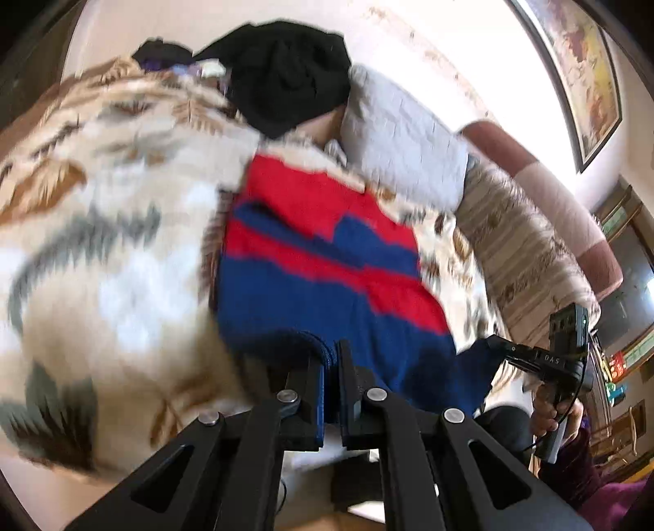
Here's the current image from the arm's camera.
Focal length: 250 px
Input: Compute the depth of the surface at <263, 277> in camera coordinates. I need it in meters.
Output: 0.261
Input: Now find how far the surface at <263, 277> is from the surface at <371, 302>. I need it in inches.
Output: 6.1
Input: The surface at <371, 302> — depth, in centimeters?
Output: 34.0
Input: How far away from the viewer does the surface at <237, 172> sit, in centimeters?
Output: 35.8
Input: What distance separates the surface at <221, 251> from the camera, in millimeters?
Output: 257
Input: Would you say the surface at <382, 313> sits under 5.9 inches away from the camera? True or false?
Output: False.
